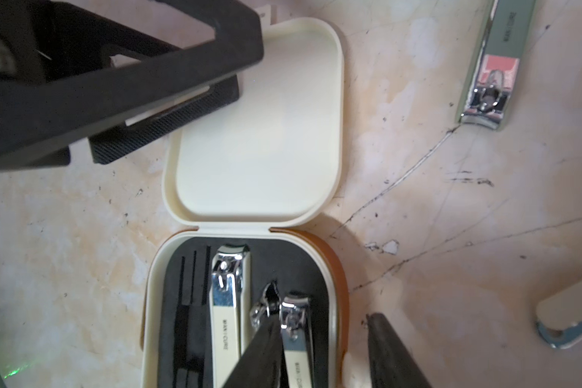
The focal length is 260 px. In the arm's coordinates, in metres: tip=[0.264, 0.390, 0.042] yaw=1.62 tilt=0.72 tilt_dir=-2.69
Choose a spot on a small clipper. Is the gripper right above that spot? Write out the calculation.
Small clipper: pixel (298, 362)
Where the gripper would land: (331, 327)
Error right in the image ≈ -0.015 m
Error up in the image ≈ -0.015 m
Image right, in the arm's axes = (cos(yaw), sin(yaw)) = (cos(1.62), sin(1.62)) = (-0.049, 0.999)
Image up, in the arm's axes = (-sin(yaw), cos(yaw)) = (-0.999, -0.049)
Move = error right × image right + error up × image up = -0.015 × (-0.049, 0.999) + (-0.015) × (-0.999, -0.049) = (0.016, -0.014) m
Target = tip + move = (0.264, 0.390) + (0.016, -0.014) = (0.280, 0.376) m
Distance to move = √(0.016² + (-0.014)²) = 0.021 m
Lined up (within 0.02 m)? 0.021 ≥ 0.02, so no
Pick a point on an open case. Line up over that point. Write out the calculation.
Open case: pixel (187, 335)
Where the gripper would land: (331, 327)
Error right in the image ≈ -0.080 m
Error up in the image ≈ -0.012 m
Image right, in the arm's axes = (cos(yaw), sin(yaw)) = (cos(1.62), sin(1.62)) = (-0.049, 0.999)
Image up, in the arm's axes = (-sin(yaw), cos(yaw)) = (-0.999, -0.049)
Move = error right × image right + error up × image up = -0.080 × (-0.049, 0.999) + (-0.012) × (-0.999, -0.049) = (0.016, -0.079) m
Target = tip + move = (0.264, 0.390) + (0.016, -0.079) = (0.280, 0.311) m
Distance to move = √(0.016² + (-0.079)²) = 0.081 m
Lined up to begin with (within 0.02 m)? 0.081 ≥ 0.02, so no
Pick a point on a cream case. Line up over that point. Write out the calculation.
Cream case: pixel (152, 323)
Where the gripper would land: (331, 327)
Error right in the image ≈ -0.102 m
Error up in the image ≈ -0.008 m
Image right, in the arm's axes = (cos(yaw), sin(yaw)) = (cos(1.62), sin(1.62)) = (-0.049, 0.999)
Image up, in the arm's axes = (-sin(yaw), cos(yaw)) = (-0.999, -0.049)
Move = error right × image right + error up × image up = -0.102 × (-0.049, 0.999) + (-0.008) × (-0.999, -0.049) = (0.013, -0.102) m
Target = tip + move = (0.264, 0.390) + (0.013, -0.102) = (0.277, 0.288) m
Distance to move = √(0.013² + (-0.102)²) = 0.103 m
Lined up to begin with (within 0.02 m)? 0.103 ≥ 0.02, so no
